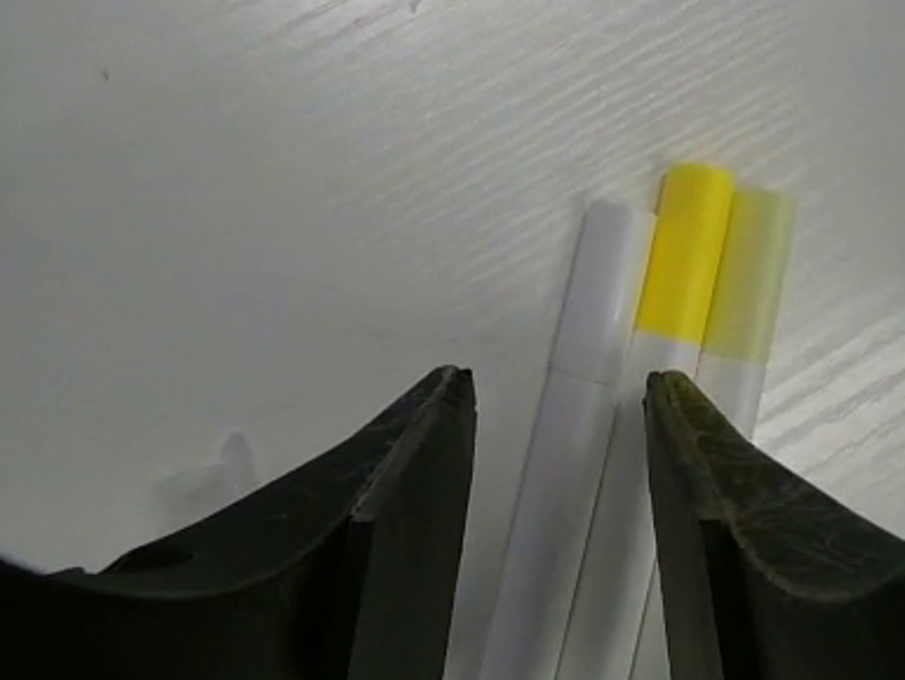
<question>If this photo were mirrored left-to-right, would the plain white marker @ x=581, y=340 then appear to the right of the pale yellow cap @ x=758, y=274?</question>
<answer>Yes</answer>
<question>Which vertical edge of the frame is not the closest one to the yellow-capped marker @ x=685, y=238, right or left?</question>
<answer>Left</answer>
